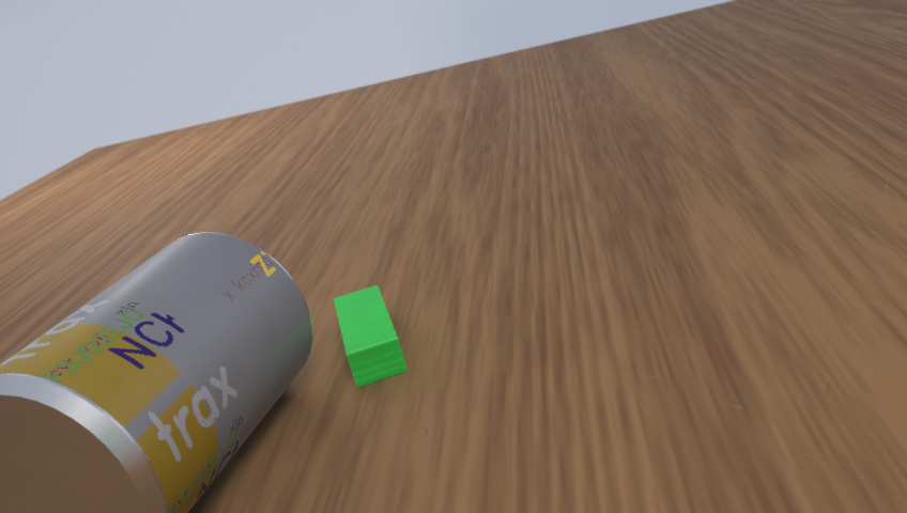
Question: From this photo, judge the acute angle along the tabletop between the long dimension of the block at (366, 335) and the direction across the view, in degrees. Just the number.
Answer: 77

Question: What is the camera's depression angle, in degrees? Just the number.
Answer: 21

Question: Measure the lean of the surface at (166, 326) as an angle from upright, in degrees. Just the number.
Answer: 50

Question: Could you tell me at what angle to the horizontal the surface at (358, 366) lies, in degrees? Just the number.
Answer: 90

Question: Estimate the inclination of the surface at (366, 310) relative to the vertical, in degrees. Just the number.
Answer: 90

